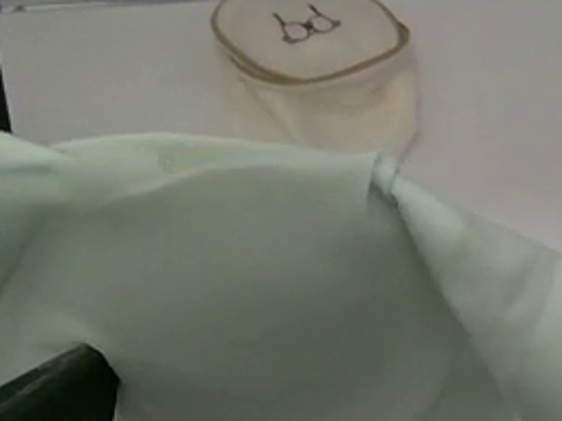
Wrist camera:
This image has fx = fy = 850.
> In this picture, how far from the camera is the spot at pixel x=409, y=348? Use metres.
approximately 0.15m
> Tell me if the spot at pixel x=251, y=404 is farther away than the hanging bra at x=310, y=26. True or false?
false
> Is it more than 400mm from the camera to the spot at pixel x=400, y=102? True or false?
true
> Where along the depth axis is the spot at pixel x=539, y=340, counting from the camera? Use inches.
approximately 5in
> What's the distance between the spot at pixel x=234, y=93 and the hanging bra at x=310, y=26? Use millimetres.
approximately 98mm
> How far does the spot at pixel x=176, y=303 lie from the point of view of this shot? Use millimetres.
approximately 139mm
